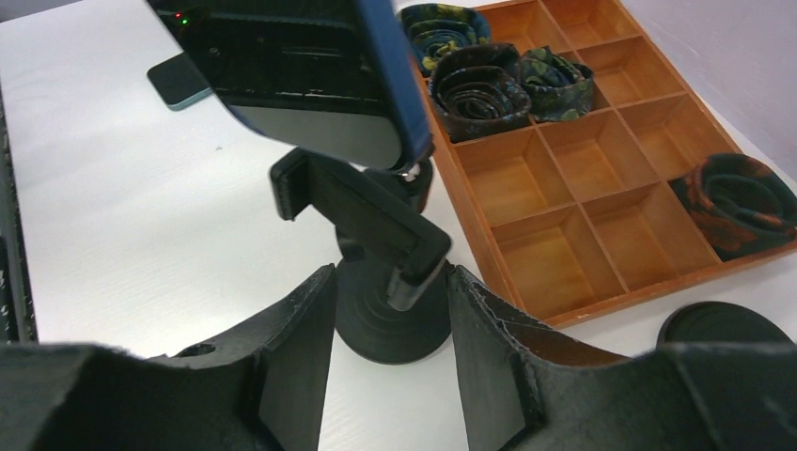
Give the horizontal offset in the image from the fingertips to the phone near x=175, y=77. left 9.7 inches
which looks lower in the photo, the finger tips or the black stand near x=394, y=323 the black stand near x=394, y=323
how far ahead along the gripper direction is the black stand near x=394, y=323 2.5 inches
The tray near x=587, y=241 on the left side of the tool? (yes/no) no
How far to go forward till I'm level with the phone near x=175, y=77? 13.1 inches
